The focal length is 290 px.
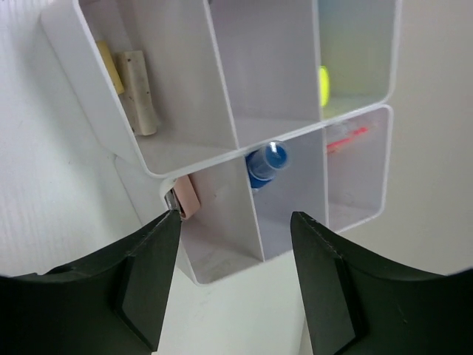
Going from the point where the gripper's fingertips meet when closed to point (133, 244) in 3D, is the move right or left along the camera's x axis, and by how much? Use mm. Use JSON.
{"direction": "left", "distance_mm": 34}

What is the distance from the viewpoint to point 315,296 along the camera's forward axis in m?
0.104

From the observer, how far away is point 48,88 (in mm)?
171

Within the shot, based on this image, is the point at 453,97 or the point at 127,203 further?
the point at 453,97

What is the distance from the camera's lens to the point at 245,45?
0.180 meters

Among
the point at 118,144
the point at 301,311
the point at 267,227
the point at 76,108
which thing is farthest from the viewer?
the point at 301,311

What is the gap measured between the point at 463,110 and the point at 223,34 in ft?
0.910

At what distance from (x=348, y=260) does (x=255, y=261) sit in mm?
140

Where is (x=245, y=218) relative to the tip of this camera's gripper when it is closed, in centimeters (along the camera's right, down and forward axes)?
(0.8, 0.8, 5.3)

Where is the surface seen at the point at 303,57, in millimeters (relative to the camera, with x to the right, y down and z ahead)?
(39, -66, 162)

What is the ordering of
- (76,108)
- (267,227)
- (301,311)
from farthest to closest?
(301,311) → (267,227) → (76,108)

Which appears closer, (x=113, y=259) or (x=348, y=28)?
(x=113, y=259)

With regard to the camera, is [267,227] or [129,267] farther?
[267,227]

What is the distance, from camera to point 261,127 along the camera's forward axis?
0.604ft

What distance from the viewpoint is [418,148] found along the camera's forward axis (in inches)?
13.48

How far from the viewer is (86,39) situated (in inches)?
4.61

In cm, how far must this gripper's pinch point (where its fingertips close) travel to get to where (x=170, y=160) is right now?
5.1

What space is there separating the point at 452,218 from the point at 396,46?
0.838 ft

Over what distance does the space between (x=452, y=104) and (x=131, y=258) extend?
363mm

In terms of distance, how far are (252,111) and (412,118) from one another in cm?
24.6

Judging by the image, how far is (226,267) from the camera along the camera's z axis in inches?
8.50

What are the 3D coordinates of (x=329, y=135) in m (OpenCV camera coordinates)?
(0.061, -0.026, 0.186)

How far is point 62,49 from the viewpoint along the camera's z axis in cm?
15.2

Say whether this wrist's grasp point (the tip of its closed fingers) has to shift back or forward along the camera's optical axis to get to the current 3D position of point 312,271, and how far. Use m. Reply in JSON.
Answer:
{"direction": "back", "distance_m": 0.041}

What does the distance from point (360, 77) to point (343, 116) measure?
3.3 cm

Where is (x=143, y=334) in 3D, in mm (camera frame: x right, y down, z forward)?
(-30, 53, 96)

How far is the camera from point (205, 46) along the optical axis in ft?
0.461
